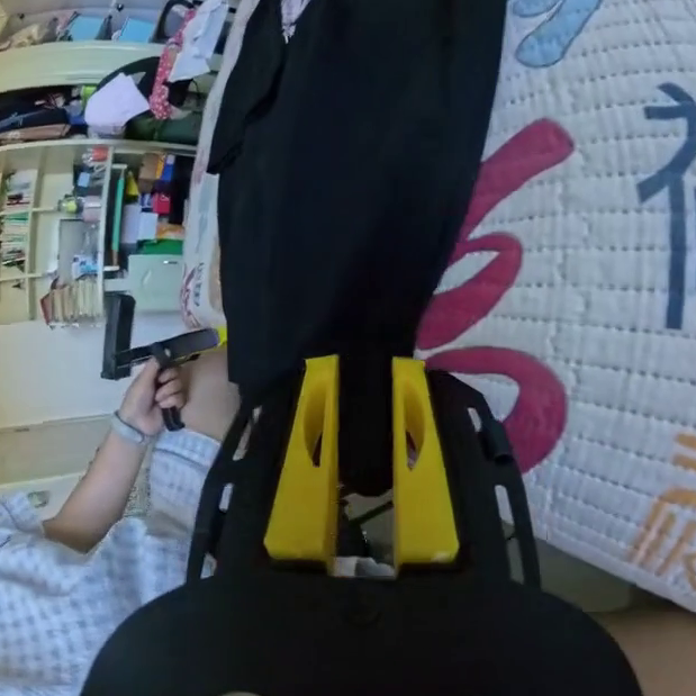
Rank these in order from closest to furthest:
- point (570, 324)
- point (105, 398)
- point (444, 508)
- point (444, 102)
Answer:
point (444, 508) → point (570, 324) → point (444, 102) → point (105, 398)

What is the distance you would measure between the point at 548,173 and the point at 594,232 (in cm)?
2.7

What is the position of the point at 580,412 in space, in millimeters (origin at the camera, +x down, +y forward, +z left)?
(20, 85, -76)

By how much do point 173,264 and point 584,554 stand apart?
2.248 metres

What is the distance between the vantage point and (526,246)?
9.8 centimetres

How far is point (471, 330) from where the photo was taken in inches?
4.71

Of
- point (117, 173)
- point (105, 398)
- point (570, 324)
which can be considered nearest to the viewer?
point (570, 324)

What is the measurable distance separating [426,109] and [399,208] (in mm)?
47

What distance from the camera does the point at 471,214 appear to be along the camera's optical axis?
0.115 m

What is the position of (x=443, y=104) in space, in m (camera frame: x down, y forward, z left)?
(-0.104, 0.109, -0.039)

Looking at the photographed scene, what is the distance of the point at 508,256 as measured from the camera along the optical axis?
0.104 metres

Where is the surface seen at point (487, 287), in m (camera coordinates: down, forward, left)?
(-0.024, 0.113, -0.053)

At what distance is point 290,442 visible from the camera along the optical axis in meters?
0.081

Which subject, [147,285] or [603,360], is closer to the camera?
[603,360]

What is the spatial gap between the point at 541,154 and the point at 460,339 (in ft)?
0.255

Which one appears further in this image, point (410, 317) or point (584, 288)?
point (410, 317)

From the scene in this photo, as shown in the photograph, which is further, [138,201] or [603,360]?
[138,201]

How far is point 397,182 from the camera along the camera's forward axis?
0.130 m

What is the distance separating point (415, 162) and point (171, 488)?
1.377 ft

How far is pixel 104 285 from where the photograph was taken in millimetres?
1630

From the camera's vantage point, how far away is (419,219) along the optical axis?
0.427 ft

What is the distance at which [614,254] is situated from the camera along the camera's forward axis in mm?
72
